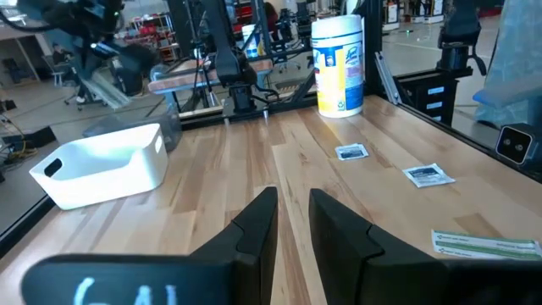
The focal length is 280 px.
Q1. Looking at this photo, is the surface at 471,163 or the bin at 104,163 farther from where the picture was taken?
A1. The bin at 104,163

